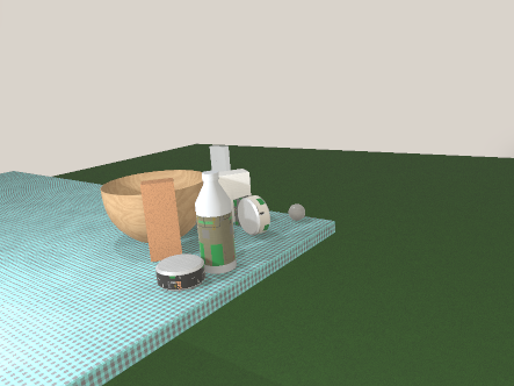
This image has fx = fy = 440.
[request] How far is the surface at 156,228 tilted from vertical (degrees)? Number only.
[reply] 0
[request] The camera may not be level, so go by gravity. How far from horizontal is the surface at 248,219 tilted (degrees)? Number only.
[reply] 90
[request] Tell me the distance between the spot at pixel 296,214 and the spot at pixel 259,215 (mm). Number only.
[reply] 131
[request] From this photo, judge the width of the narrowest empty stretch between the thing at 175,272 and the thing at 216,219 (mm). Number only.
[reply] 7
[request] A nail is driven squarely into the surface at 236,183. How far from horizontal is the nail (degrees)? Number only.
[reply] 0
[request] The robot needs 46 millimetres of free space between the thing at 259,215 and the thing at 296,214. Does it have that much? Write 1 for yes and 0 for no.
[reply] 1
